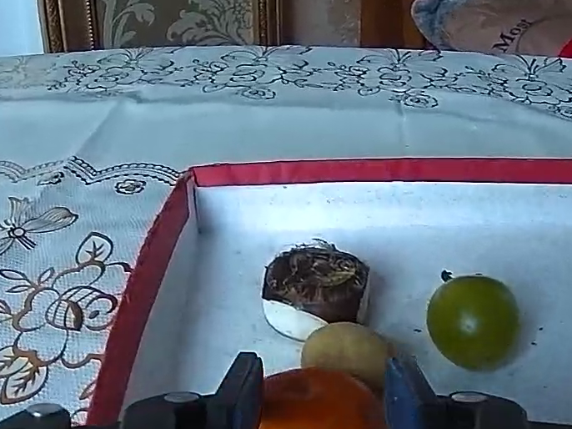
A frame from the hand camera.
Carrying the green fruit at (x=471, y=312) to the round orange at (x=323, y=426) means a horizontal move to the left in the frame.
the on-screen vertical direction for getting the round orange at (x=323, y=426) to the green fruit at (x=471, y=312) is up
